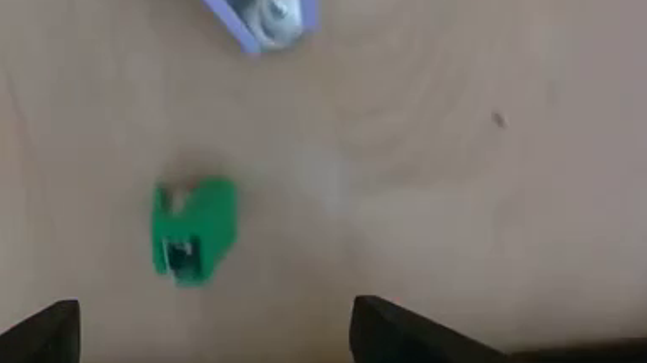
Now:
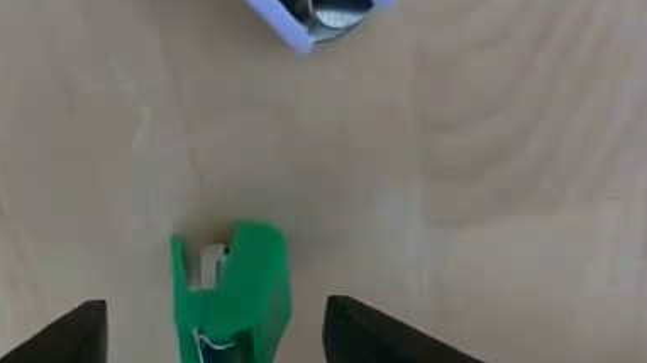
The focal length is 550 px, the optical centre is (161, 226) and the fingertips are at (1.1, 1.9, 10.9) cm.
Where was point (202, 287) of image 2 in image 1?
[173, 214]
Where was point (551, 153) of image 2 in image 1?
[430, 144]
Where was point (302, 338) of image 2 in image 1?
[246, 265]
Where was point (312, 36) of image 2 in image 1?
[261, 47]
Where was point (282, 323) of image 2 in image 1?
[228, 243]
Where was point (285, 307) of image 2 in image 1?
[232, 234]
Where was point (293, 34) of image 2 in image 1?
[249, 44]
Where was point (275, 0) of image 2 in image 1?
[237, 20]
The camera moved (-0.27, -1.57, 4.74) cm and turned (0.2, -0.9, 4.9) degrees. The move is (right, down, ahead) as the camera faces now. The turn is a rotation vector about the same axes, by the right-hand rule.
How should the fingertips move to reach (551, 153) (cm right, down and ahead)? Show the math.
In image 1: (430, 144)
Lens distortion: small
With the camera's turn undone = (430, 144) rotated by (-0.2, 0.9, -4.9) degrees = (433, 122)
Disparity in x = 433 - 551 = -118 px
Pixels from centre = 433 - 161 = 272 px
Depth = (focal length * move right - pixels from centre * move ahead) / disparity = (550 * (-0.27) - 272 * 4.74) / (-118) = (-148.5 - 1289.28) / (-118) = -1437.78 / (-118) = 12.2 cm
Right of the camera: about 8.8 cm
Down from the camera: about -1.6 cm
From the fingertips = (right, down, depth) - fingertips = (8.8, -1.6, 12.2) - (1.1, 1.9, 10.9) = (7.7, -3.5, 1.3) cm
Between the fingers? no
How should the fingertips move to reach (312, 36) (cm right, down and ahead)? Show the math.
In image 1: (261, 47)
Lens distortion: small
With the camera's turn undone = (261, 47) rotated by (-0.2, 0.9, -4.9) degrees = (254, 40)
Disparity in x = 254 - 312 = -58 px
Pixels from centre = 254 - 161 = 93 px
Depth = (focal length * move right - pixels from centre * move ahead) / disparity = (550 * (-0.27) - 93 * 4.74) / (-58) = (-148.5 - 440.82) / (-58) = -589.32 / (-58) = 10.2 cm
Right of the camera = (x - centre x) * depth / focal length = (312 - 161) * 10.2 / 550 = 2.8 cm
Down from the camera = (y - centre y) * depth / focal length = (36 - 226) * 10.2 / 550 = -3.5 cm
From the fingertips = (right, down, depth) - fingertips = (2.8, -3.5, 10.2) - (1.1, 1.9, 10.9) = (1.7, -5.4, -0.7) cm
Between the fingers? no
